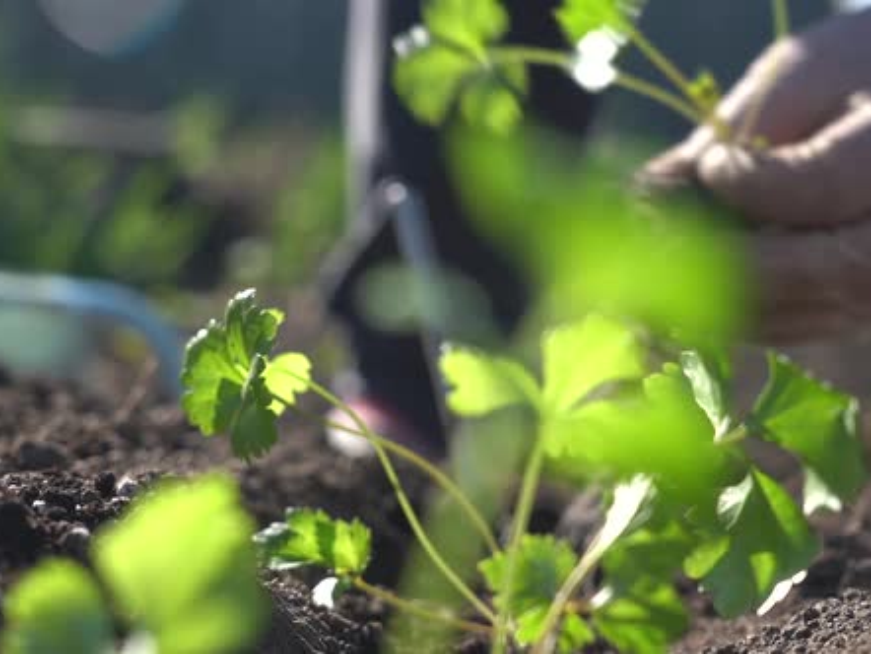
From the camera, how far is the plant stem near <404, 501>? 547 millimeters
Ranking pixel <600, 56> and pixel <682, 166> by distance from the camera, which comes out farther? pixel <682, 166>
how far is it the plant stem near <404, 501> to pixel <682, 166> 219 millimeters
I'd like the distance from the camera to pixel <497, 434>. 805 millimeters
